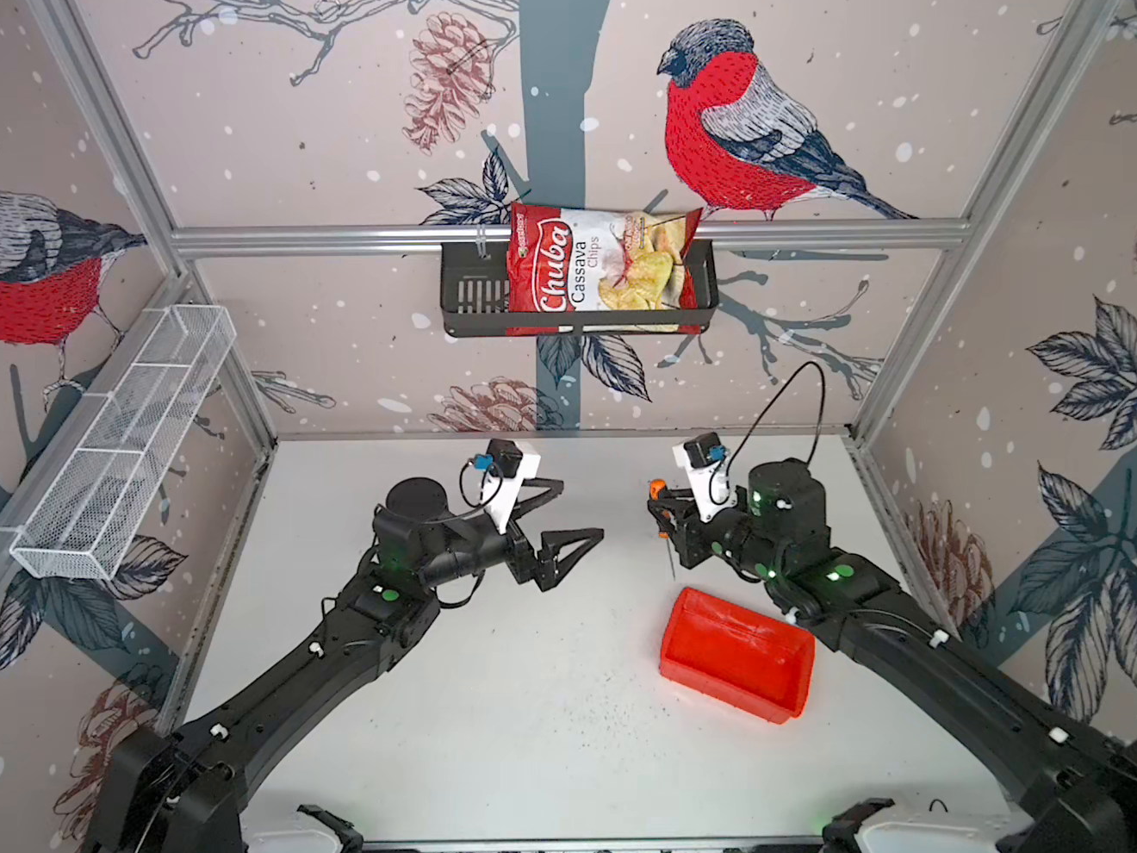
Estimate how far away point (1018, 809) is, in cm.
44.4
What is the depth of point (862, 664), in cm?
54.5
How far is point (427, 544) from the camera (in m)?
0.592
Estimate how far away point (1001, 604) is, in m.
0.913
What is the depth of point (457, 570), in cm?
64.2
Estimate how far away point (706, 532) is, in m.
0.692
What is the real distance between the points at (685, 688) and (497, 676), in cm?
27.3
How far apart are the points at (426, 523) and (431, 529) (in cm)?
1.0
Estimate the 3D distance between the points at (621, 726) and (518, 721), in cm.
14.4
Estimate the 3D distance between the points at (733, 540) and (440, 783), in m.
0.529
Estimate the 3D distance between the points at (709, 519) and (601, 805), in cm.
40.5
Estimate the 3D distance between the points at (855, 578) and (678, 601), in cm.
38.1
